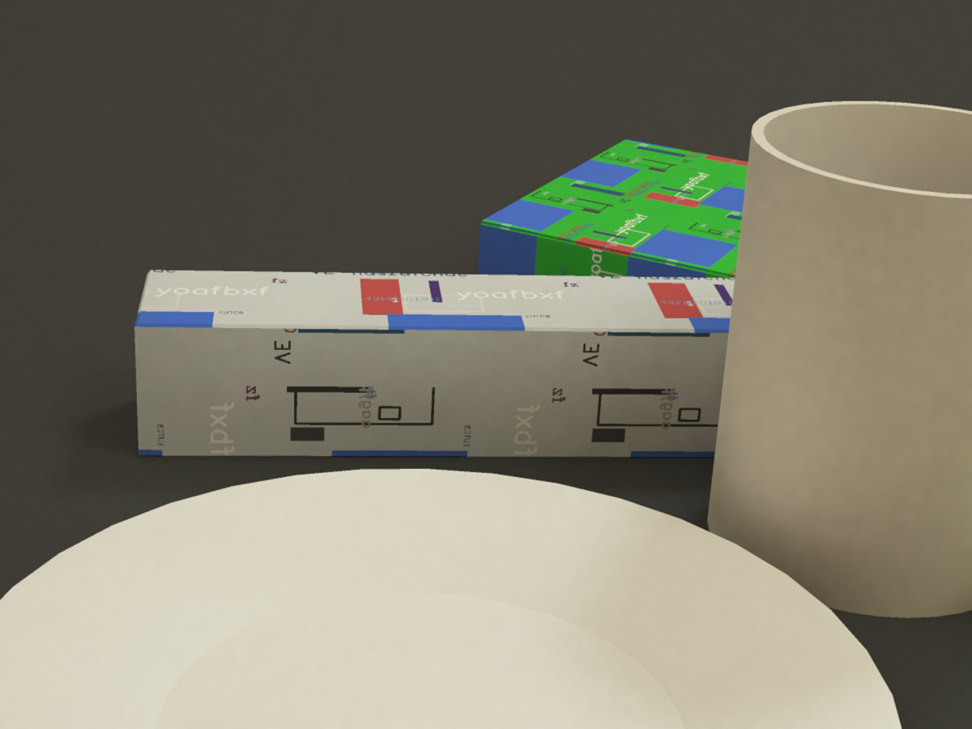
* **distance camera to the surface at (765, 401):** 441 millimeters
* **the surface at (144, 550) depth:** 427 millimeters
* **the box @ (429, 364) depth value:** 501 millimeters
